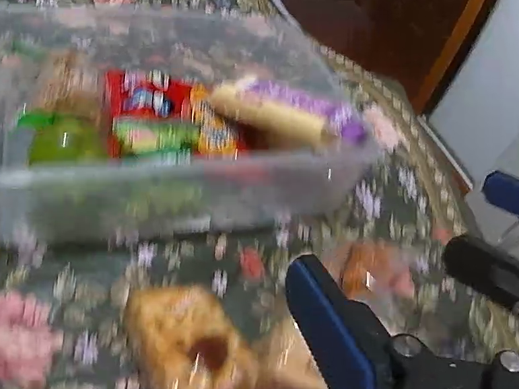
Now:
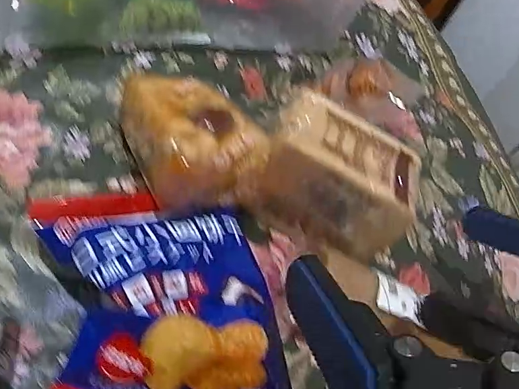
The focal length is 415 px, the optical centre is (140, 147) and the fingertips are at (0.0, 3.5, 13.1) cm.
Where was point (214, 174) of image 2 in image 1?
out of view
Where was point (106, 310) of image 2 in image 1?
out of view
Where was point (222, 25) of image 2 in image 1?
[223, 196]
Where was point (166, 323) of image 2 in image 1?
out of view
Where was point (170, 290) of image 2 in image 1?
out of view
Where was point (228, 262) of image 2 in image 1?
out of view
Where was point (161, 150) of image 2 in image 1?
[161, 387]
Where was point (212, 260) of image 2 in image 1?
out of view
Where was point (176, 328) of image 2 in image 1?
out of view
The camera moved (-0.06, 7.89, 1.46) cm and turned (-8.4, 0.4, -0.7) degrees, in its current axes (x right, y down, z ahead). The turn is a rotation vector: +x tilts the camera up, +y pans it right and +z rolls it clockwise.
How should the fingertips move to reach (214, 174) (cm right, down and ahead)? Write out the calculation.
Match in image 1: out of view, so can't triangulate
Depth ≈ 15.2 cm
Right of the camera = (x - centre x) * depth / focal length = (214 - 140) * 15.2 / 415 = 2.7 cm
Down from the camera = (y - centre y) * depth / focal length = (174 - 147) * 15.2 / 415 = 1.0 cm
Offset = (right, down, depth) - fingertips = (2.7, 1.0, 15.2) - (0.0, 3.5, 13.1) = (2.7, -2.5, 2.1) cm
If I closed now, would that point be between the fingertips? no
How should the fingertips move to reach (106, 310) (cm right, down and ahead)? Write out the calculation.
Match in image 1: out of view, so can't triangulate
Depth ≈ 11.9 cm
Right of the camera ≈ -1.0 cm
Down from the camera ≈ 5.0 cm
Offset = (right, down, depth) - fingertips = (-1.0, 5.0, 11.9) - (0.0, 3.5, 13.1) = (-1.0, 1.5, -1.2) cm
If I closed now, would that point be between the fingertips? maybe
